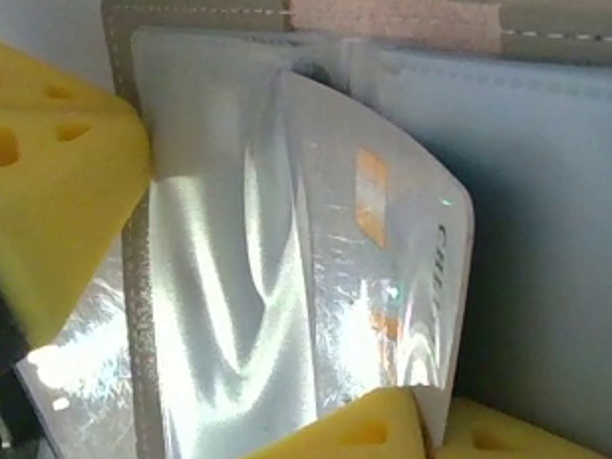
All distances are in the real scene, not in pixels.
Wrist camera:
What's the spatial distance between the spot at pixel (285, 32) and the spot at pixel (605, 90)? about 0.058 m
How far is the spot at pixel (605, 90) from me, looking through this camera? about 0.070 m
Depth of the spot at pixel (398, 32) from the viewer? about 0.098 m
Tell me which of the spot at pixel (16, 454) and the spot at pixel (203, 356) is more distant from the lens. the spot at pixel (16, 454)
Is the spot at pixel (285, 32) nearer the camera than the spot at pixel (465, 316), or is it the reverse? the spot at pixel (465, 316)
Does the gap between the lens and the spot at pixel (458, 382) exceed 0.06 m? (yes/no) yes
